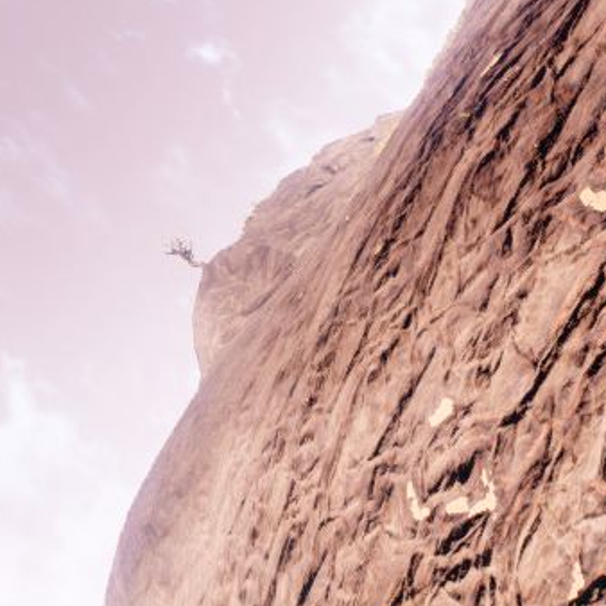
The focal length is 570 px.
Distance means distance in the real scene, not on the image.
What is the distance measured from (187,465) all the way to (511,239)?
14.9m

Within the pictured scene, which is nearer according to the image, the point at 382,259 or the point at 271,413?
the point at 382,259

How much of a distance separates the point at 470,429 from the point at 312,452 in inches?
177

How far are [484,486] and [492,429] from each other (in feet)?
1.53

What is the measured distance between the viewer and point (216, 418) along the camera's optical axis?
1720 cm

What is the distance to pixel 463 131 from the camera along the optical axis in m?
7.84

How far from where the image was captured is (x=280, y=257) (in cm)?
2869

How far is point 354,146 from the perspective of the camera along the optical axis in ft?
115

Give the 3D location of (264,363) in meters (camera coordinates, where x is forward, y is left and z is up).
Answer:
(14.61, 1.05, -1.44)

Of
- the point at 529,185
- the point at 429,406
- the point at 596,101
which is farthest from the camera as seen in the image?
the point at 429,406

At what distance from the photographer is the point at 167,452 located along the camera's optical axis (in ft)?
71.1

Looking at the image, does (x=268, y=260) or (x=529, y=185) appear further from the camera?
(x=268, y=260)

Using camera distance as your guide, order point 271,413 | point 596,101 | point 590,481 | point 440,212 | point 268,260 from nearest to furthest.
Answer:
point 590,481
point 596,101
point 440,212
point 271,413
point 268,260

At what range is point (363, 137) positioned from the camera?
117ft

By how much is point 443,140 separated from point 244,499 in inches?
325

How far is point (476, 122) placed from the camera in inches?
297

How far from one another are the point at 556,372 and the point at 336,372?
5345 mm

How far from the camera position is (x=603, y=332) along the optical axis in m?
3.85

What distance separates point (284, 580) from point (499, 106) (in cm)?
710

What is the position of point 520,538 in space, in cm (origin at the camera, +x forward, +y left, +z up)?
(381, -123, -136)

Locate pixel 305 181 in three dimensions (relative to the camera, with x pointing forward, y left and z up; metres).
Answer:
(34.38, -0.01, 7.37)

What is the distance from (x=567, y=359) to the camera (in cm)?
414

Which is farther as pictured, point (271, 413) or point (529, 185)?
point (271, 413)
